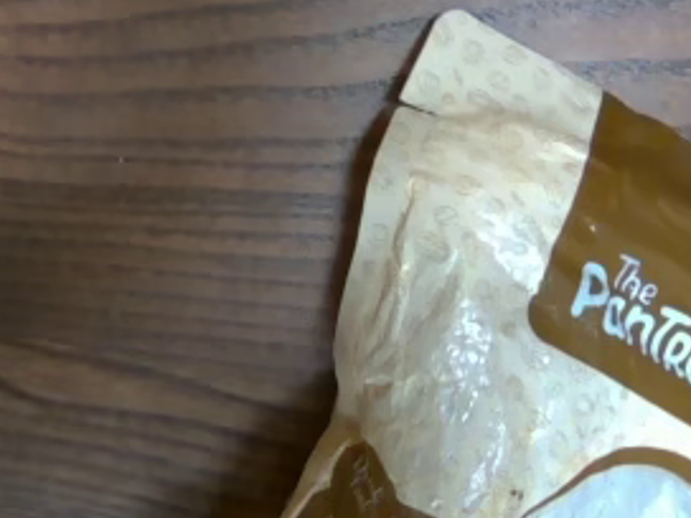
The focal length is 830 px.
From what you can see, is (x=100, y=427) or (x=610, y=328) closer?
(x=610, y=328)

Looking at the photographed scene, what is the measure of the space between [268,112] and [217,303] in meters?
0.049

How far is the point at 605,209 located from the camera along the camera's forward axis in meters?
0.187

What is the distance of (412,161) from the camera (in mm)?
183

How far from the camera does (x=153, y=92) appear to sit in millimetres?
200

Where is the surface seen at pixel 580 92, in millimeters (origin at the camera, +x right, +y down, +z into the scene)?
(55, -39, 201)

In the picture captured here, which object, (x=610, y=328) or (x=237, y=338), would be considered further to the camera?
(x=237, y=338)

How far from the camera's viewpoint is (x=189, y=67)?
200 millimetres

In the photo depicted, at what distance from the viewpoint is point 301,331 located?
0.684 feet

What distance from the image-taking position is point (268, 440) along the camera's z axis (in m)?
0.211

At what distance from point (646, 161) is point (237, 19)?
0.101m

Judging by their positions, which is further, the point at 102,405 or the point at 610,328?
the point at 102,405

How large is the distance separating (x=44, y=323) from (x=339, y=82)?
95 millimetres

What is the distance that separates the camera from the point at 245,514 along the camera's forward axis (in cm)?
21.3

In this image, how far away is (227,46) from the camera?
0.200 m

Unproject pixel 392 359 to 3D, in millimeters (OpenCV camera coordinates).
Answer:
(10, 22, 178)

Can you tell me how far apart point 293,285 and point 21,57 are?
0.086 meters

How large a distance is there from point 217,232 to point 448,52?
6.9 cm

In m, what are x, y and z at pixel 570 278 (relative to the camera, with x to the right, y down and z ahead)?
(0.049, 0.004, 0.183)

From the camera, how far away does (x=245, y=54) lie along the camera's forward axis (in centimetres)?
20.0

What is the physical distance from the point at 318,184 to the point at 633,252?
0.245 feet
